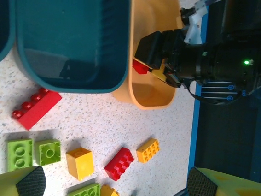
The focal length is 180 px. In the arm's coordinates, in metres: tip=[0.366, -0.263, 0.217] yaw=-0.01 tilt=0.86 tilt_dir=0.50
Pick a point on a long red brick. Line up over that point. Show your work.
Long red brick: at (37, 107)
Spot straight below the gripper: (8, 125)
Error right in the image ≈ 0.027 m
Error up in the image ≈ 0.025 m
Image right, in the arm's axes = (cos(yaw), sin(yaw)) = (cos(-0.01), sin(-0.01)) = (1.000, -0.010)
Image up, in the arm's axes = (-sin(yaw), cos(yaw)) = (0.010, 1.000)
Move = error right * image right + error up * image up = 0.027 * (1.000, -0.010) + 0.025 * (0.010, 1.000) = (0.027, 0.025) m
Goal = tip + move = (0.366, -0.263) + (0.027, 0.025) = (0.393, -0.238) m
Distance to move = sqrt(0.027^2 + 0.025^2) = 0.037 m
Lined up already (within 0.02 m)? 0.037 >= 0.02, so no
